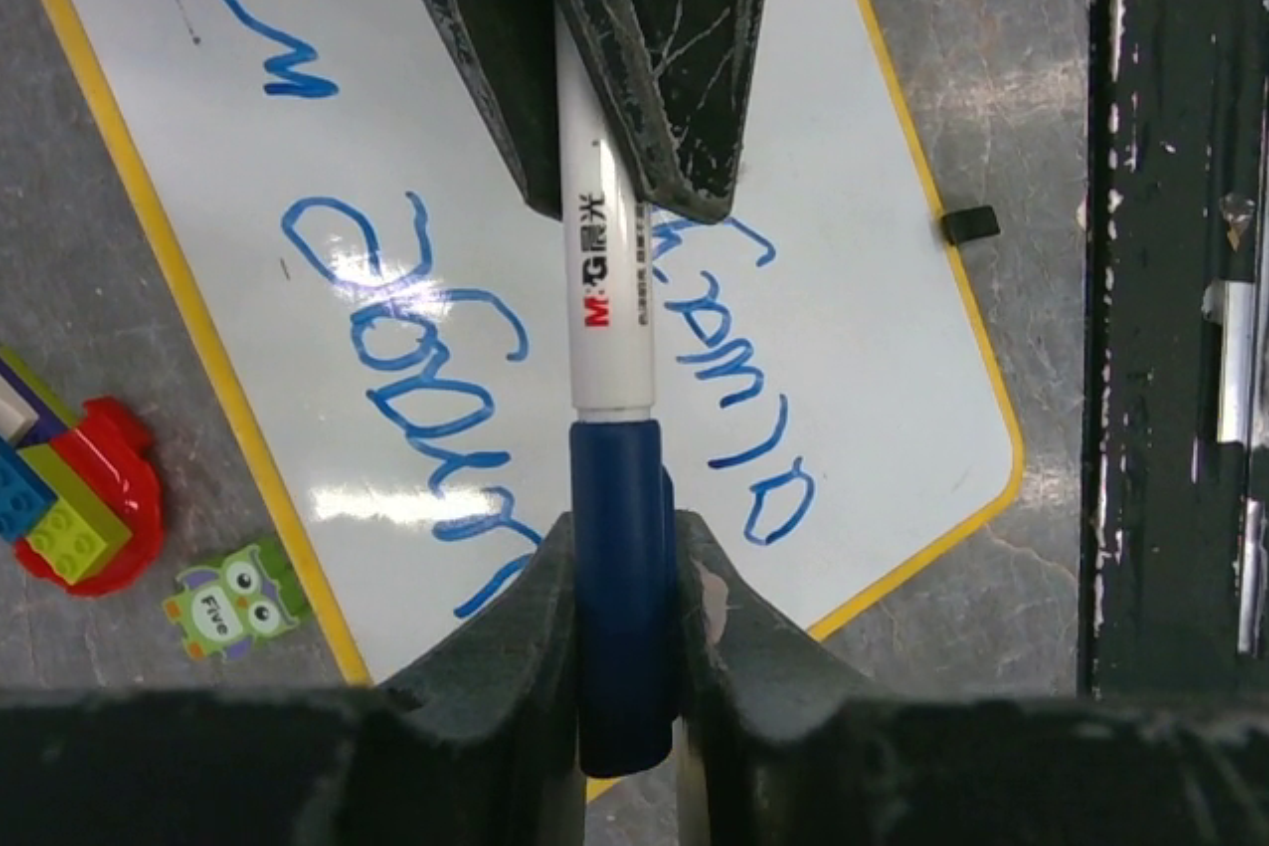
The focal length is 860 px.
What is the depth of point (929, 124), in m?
0.371
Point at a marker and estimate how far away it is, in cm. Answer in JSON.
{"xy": [619, 482], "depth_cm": 9.8}
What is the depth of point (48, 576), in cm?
44.3
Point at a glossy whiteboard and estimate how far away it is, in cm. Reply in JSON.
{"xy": [362, 249], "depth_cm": 23.8}
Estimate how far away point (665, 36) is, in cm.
8.7
